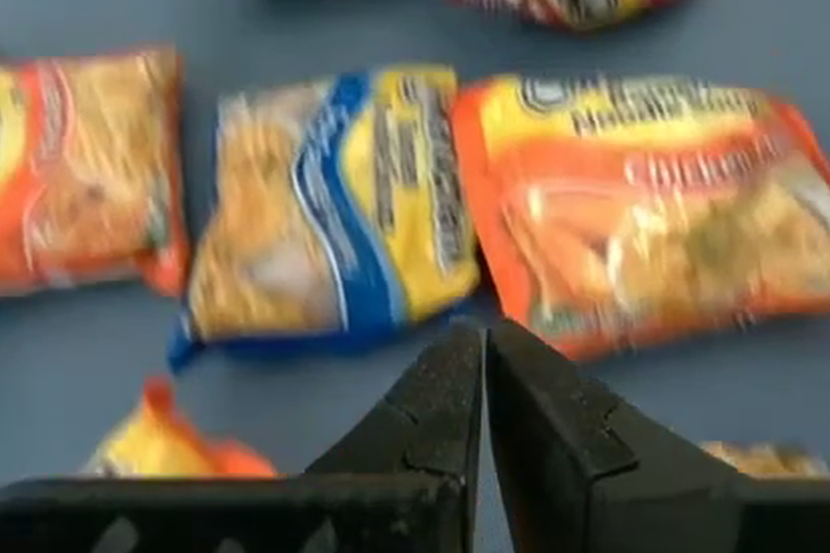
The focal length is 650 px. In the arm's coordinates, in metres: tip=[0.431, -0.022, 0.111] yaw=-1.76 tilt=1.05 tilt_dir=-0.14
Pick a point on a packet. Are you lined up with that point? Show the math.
Packet: pixel (668, 225)
Going straight down, the gripper lands at: (493, 533)
Offset right in the picture ≈ 0.062 m
Offset up in the picture ≈ 0.080 m
Picture right, in the arm's axes = (cos(yaw), sin(yaw)) = (cos(-1.76), sin(-1.76)) = (-0.188, -0.982)
Picture up, in the arm's axes = (-sin(yaw), cos(yaw)) = (0.982, -0.188)
Move = offset right * picture right + offset up * picture up = 0.062 * (-0.188, -0.982) + 0.080 * (0.982, -0.188) = (0.067, -0.076) m
New position = tip + move = (0.431, -0.022) + (0.067, -0.076) = (0.498, -0.098) m
Length of the move = sqrt(0.067^2 + (-0.076)^2) = 0.101 m
Lined up (within 0.02 m)? 0.101 >= 0.02, so no
